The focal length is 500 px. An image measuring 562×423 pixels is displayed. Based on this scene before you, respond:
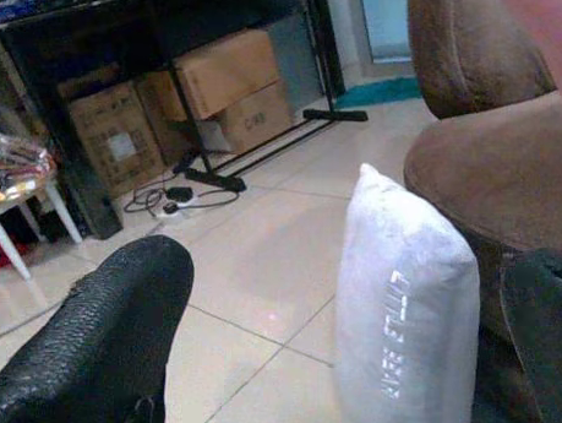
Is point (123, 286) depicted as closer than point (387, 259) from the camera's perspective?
Yes

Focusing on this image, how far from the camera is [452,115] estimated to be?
0.768m

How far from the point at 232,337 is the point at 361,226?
559mm

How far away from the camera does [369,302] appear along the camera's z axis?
0.531 meters

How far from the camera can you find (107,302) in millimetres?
70

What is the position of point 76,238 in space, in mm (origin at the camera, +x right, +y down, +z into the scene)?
(-667, 89, 1668)

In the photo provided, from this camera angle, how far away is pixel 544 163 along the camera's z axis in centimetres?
50.9

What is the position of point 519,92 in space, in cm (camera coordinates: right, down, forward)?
(36.2, -18.0, 74.1)

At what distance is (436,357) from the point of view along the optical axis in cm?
48.9

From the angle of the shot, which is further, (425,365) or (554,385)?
(425,365)

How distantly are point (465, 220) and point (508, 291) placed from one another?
1.543 ft

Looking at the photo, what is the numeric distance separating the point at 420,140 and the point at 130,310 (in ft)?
2.315

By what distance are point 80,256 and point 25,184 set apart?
0.880 feet

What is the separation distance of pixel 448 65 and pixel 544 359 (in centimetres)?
71.0

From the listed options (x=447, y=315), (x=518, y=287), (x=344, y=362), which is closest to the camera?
(x=518, y=287)

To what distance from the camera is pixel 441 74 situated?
28.85 inches

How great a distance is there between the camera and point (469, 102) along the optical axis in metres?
0.743

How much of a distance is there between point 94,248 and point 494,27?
132.4 centimetres

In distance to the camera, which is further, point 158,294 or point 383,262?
point 383,262

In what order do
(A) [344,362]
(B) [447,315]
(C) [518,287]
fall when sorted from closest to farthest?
(C) [518,287], (B) [447,315], (A) [344,362]

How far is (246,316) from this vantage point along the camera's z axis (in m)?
1.087

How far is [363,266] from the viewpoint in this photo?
547mm

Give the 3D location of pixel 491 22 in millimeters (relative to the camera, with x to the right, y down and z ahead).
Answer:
(302, -269, 705)
